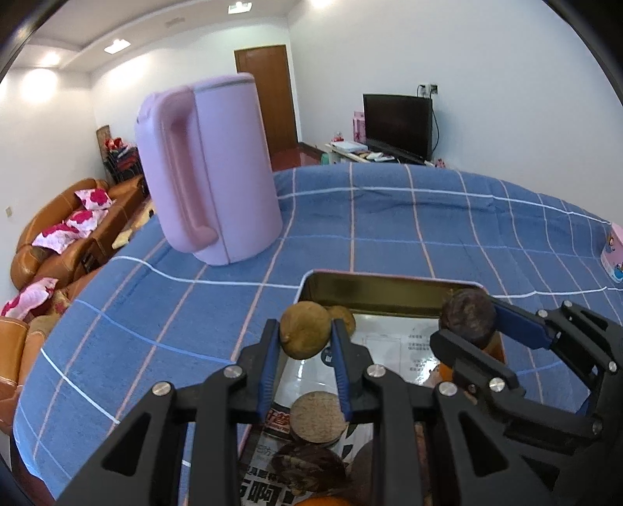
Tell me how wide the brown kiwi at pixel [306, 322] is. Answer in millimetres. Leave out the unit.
23
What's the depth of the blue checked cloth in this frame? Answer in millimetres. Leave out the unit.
217
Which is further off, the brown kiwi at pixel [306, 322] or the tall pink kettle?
tall pink kettle
